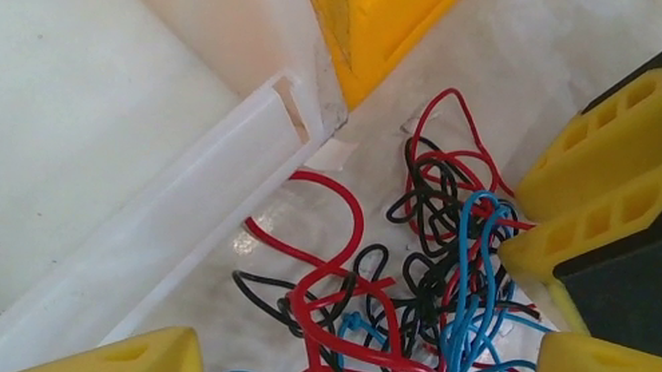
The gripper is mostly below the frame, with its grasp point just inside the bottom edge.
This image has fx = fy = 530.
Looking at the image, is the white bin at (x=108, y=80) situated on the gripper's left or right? Left.
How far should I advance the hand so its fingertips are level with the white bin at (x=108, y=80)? About 8.6 cm.
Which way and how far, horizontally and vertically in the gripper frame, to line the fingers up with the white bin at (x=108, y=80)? 8.0 cm to the left, then 2.5 cm up.
